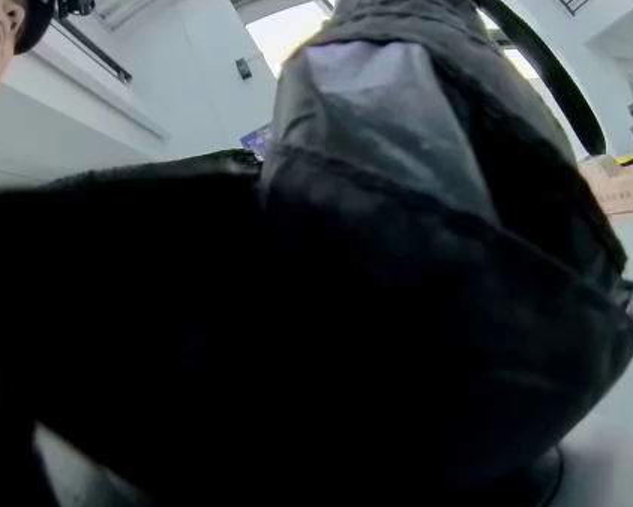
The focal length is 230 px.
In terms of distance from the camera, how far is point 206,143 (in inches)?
65.70

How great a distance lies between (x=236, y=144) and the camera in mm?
1640

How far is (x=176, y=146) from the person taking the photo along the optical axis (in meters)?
1.689

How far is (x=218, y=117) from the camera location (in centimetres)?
165.7

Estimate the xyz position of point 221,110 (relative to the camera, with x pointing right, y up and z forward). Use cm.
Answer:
(-78.7, 111.2, 165.4)

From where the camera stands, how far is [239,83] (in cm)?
164.1

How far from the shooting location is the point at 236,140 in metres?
1.641

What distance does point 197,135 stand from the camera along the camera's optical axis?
167.5 centimetres

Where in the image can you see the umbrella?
[434, 267]

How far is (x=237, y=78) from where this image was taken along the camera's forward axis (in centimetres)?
164.0
